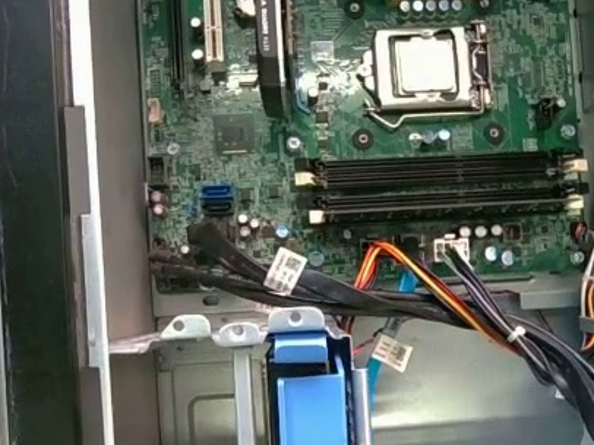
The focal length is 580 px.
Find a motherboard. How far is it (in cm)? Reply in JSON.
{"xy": [348, 91], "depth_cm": 32.5}
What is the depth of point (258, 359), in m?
0.189
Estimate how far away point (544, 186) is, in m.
0.328
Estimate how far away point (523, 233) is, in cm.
33.0
